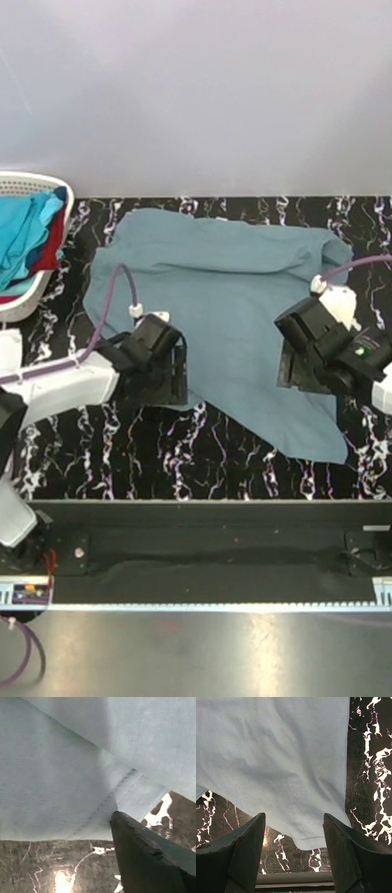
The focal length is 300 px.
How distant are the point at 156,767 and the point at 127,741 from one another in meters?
0.021

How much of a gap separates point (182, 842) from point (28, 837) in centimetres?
9.7

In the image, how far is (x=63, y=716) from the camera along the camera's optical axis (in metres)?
0.131

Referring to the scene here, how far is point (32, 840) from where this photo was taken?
153 mm

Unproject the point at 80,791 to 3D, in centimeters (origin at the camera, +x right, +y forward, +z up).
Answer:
(-0.9, 14.8, 0.2)

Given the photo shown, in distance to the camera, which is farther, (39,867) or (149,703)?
(39,867)

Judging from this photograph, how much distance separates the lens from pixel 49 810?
146 millimetres

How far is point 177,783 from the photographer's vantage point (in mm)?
157

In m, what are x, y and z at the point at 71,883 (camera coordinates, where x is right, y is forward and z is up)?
(-0.016, 0.182, -0.053)

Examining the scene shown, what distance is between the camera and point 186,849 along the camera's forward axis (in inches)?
4.07

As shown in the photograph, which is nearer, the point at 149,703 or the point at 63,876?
the point at 149,703

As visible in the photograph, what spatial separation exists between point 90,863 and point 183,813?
6.2 centimetres

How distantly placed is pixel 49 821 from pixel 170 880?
7.9 centimetres

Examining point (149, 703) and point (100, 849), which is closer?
point (149, 703)

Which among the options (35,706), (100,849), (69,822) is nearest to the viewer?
(35,706)

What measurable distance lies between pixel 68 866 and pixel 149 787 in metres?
0.064

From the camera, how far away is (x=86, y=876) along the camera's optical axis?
18.4 cm

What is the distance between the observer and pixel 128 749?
14.3cm

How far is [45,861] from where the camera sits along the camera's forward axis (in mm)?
170

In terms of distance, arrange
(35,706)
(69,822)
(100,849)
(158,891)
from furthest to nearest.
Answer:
(100,849) > (69,822) > (35,706) > (158,891)

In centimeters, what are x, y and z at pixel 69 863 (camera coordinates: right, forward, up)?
(-1.7, 17.6, -4.0)

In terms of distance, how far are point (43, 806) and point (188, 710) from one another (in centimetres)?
8.1

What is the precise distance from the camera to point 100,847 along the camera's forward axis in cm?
17.8
